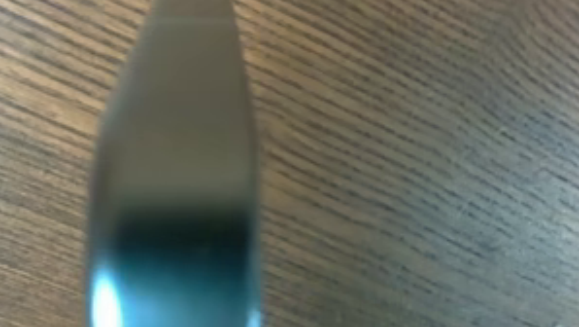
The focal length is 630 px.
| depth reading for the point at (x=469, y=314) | 0.180 meters |
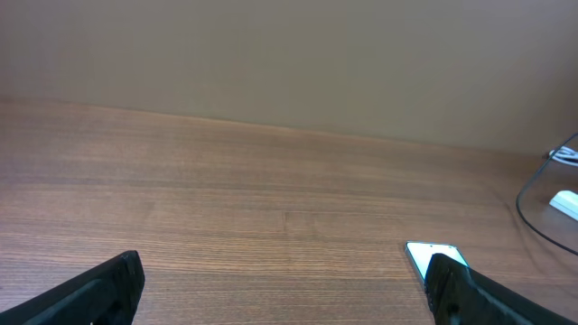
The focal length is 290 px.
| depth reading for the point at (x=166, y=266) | 0.287 meters |
